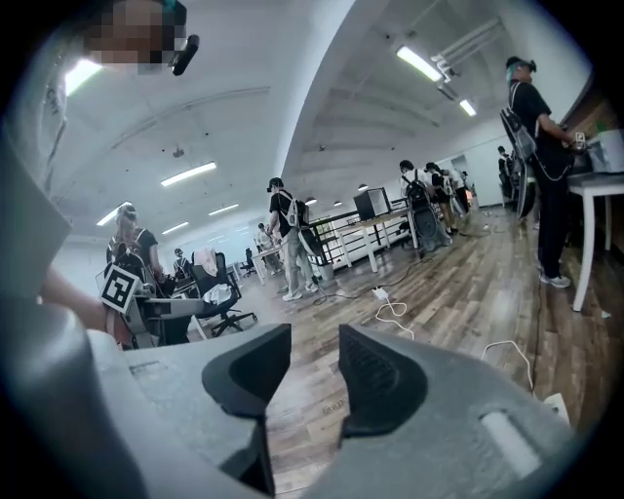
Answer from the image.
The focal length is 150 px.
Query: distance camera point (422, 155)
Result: Measured from the camera, point (422, 155) is 4.18 m away.
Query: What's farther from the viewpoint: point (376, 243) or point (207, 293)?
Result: As for point (376, 243) and point (207, 293), the farther away is point (376, 243).
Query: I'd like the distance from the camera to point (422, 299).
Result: Point (422, 299) is at a depth of 1.11 m.
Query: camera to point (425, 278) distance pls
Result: The depth of point (425, 278) is 1.41 m.
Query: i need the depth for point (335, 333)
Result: The range from the camera to point (335, 333) is 1.13 m.
